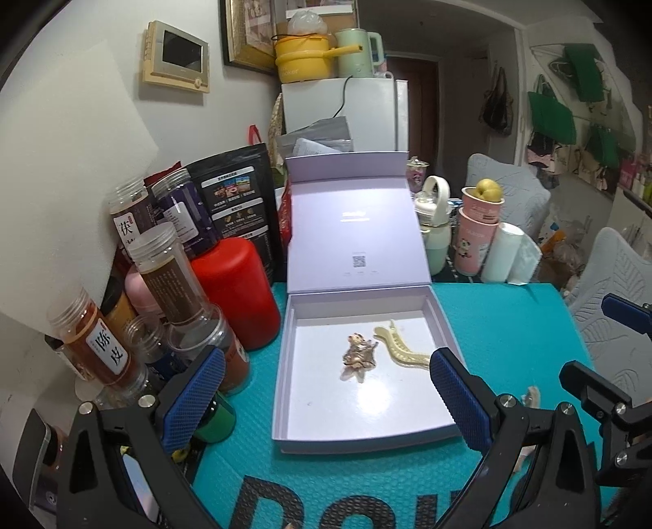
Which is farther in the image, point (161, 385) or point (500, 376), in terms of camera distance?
point (500, 376)

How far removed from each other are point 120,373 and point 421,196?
20.58 inches

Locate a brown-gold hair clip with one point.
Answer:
(359,356)

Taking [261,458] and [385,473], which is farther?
[261,458]

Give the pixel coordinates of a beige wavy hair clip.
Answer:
[532, 396]

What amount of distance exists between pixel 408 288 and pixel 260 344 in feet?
0.795

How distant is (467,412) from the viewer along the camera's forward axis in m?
0.068

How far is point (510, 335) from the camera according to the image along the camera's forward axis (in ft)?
1.075

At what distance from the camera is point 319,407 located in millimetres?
283

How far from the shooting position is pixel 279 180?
60.2cm

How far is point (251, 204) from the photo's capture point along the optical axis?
37.6 cm

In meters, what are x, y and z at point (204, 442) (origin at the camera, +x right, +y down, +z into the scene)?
(-0.155, 0.214, 0.242)

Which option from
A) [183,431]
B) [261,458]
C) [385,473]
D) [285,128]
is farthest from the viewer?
[285,128]

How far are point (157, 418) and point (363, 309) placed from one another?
1.169ft

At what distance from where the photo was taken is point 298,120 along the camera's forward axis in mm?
874

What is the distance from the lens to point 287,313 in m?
0.349

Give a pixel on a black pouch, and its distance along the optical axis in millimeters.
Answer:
[240,203], 370 millimeters

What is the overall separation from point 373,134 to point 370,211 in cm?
67.2

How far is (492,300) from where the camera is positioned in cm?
38.9

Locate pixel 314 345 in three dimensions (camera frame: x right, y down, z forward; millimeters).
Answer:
(-15, 104, 364)

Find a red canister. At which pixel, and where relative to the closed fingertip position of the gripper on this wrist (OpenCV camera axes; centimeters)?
(240, 292), offset (-10.7, -1.3, 17.6)

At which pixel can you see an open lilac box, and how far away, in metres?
(281,366), 0.283 metres
